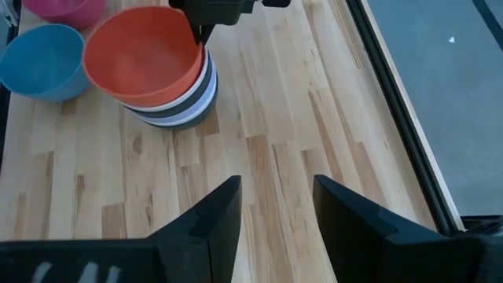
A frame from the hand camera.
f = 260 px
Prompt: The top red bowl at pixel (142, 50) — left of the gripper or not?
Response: Yes

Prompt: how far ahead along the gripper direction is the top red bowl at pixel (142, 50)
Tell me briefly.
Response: The top red bowl at pixel (142, 50) is 30.6 cm ahead.

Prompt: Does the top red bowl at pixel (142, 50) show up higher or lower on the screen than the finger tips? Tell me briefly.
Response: In the camera image, the top red bowl at pixel (142, 50) appears higher than the finger tips.

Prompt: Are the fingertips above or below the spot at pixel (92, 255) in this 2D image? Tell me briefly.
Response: In the 2D image, the fingertips are above the spot at pixel (92, 255).

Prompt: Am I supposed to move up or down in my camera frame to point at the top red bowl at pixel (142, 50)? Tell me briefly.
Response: Looks like up.

